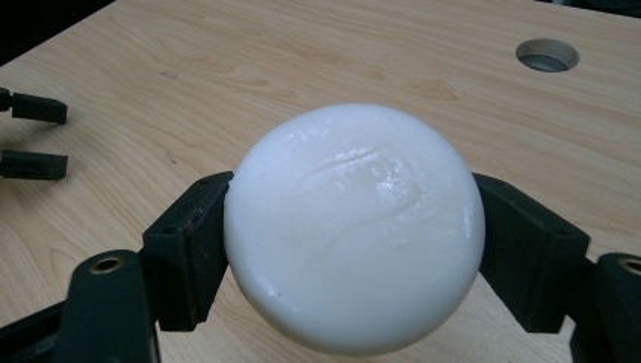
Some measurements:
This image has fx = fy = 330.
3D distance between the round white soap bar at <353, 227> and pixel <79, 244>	0.25 metres.
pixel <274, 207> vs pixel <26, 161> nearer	Pixel <274, 207>.
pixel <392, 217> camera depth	0.08 metres.
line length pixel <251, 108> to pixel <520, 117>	0.23 metres.
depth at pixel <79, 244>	0.24 metres.
